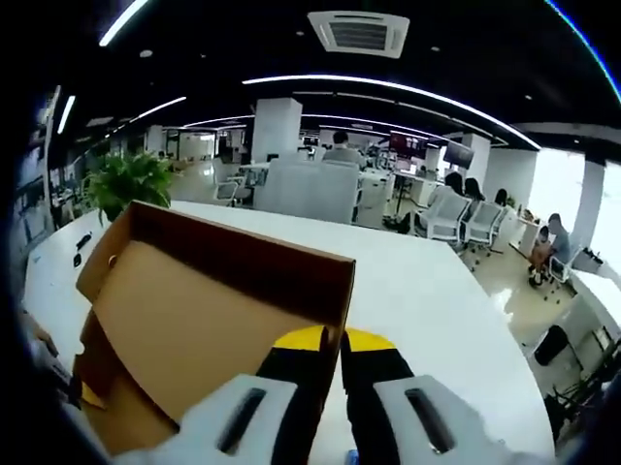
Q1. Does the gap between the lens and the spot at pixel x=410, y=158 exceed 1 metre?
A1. yes

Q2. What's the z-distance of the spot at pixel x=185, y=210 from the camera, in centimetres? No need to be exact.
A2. 86 centimetres

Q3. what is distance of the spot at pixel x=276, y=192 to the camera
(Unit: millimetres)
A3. 987 millimetres

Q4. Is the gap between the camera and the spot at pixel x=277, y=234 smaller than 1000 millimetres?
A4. yes

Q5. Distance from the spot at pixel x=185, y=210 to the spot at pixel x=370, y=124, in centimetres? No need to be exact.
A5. 476 centimetres

